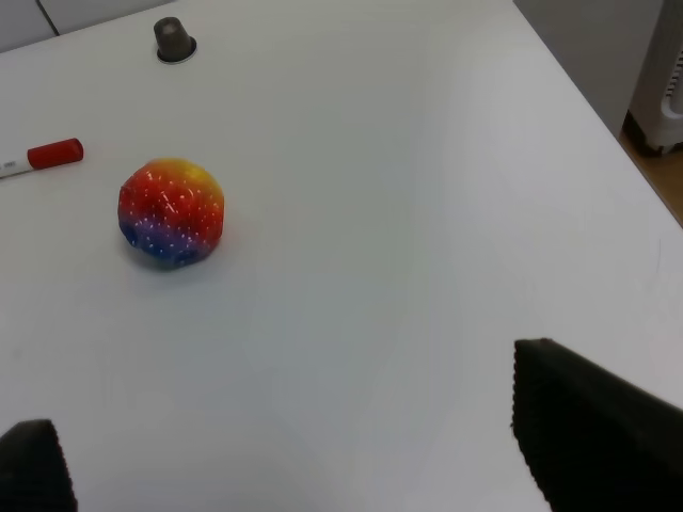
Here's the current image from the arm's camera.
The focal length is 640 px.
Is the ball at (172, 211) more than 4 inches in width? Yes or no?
no
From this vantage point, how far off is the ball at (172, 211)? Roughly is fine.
The depth is 39 centimeters.
